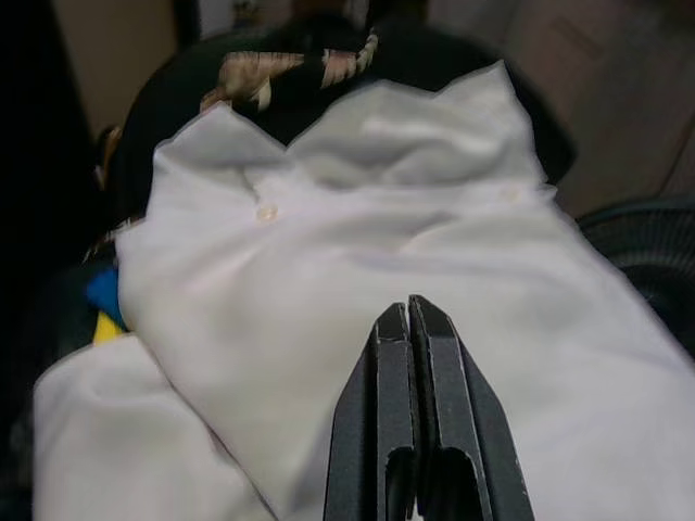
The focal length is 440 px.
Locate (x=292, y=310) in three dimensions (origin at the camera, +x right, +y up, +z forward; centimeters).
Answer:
(-2.2, -1.9, 16.6)

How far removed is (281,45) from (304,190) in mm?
142

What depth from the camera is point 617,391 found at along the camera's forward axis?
0.17 metres

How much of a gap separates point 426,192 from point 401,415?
0.23m

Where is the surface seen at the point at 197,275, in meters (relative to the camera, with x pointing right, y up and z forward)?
(-0.066, -0.007, 0.190)

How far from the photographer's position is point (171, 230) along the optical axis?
220 mm

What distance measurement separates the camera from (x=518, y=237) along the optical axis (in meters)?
0.27

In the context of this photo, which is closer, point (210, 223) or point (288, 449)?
point (288, 449)

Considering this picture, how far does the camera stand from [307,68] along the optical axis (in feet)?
0.93

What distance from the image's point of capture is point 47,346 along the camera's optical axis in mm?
186

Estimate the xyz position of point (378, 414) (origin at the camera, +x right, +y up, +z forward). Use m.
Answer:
(0.004, -0.025, 0.072)

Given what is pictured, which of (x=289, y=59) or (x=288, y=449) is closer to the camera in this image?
(x=288, y=449)

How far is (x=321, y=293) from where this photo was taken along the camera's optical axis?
0.17m

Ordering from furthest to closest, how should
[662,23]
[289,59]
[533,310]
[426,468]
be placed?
[662,23] > [289,59] > [533,310] > [426,468]

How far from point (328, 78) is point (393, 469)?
0.875 feet

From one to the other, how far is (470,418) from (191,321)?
0.421 feet

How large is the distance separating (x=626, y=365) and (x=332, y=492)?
0.17 meters

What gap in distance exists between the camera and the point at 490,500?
0.201 feet

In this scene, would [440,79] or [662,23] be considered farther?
[662,23]

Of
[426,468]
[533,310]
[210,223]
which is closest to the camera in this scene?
[426,468]

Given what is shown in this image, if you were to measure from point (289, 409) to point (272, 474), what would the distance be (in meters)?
0.02

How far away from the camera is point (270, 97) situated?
0.28m

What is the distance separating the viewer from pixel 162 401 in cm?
14.8
